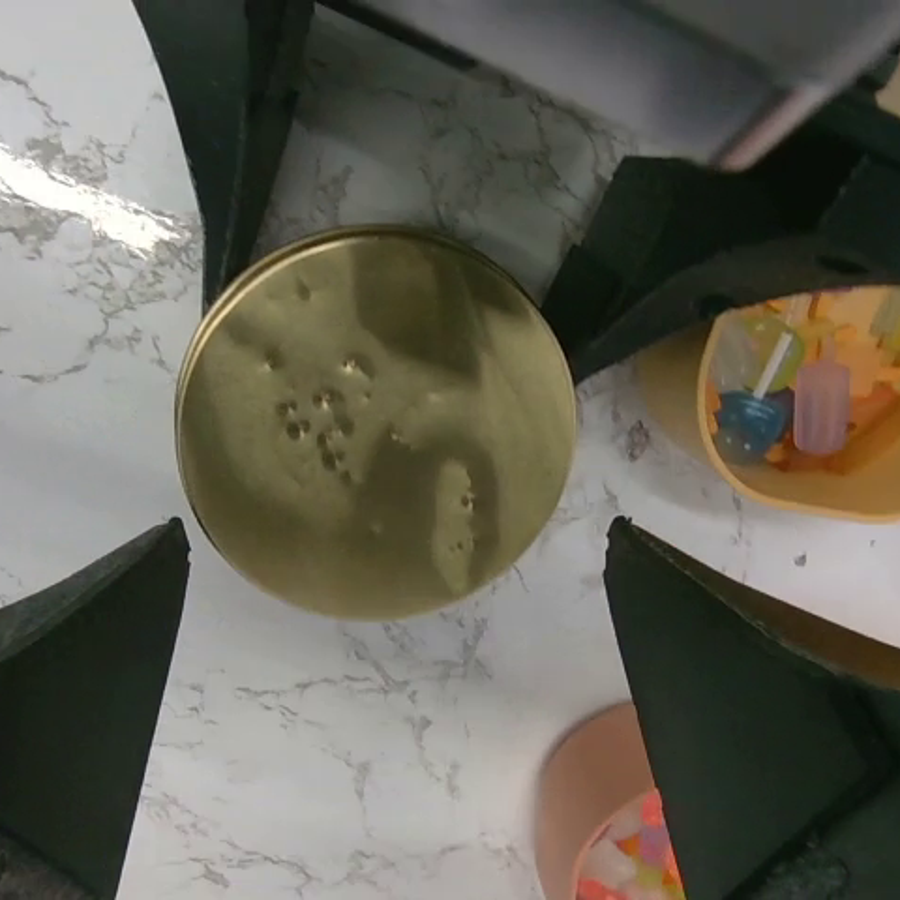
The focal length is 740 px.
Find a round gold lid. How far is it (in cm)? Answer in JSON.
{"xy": [375, 389], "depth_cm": 14.5}
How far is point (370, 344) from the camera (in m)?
0.143
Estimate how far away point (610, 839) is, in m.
0.250
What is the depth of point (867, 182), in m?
0.099
